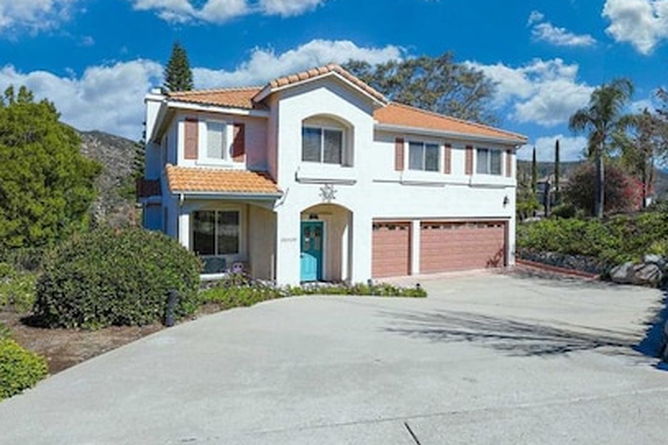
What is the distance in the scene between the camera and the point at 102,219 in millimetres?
29983

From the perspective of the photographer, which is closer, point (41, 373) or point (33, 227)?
point (41, 373)

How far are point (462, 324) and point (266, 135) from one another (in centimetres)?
960

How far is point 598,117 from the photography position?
29809 millimetres

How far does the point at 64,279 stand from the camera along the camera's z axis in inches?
385

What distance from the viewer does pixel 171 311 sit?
10122 mm

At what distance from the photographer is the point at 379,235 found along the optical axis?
63.2 ft

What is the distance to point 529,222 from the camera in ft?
89.6

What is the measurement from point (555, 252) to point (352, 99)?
38.2 ft

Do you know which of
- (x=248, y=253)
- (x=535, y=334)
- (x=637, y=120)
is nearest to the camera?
(x=535, y=334)

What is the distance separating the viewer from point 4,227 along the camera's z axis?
1802 cm

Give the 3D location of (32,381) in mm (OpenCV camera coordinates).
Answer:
(-3562, 1870, 6816)

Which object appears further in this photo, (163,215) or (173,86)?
(173,86)

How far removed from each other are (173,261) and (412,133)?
36.0 ft

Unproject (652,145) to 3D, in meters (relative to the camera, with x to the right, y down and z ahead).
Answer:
(14.94, -3.59, 23.15)

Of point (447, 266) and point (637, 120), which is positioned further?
point (637, 120)

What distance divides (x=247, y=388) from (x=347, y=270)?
37.1 ft

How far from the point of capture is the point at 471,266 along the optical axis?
2151cm

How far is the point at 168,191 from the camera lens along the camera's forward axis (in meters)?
16.7

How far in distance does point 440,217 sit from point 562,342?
11.6m

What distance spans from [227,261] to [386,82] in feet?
77.1

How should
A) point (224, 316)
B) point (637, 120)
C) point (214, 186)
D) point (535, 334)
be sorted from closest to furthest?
point (535, 334), point (224, 316), point (214, 186), point (637, 120)

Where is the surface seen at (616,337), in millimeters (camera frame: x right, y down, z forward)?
(5240, 2128, 9476)
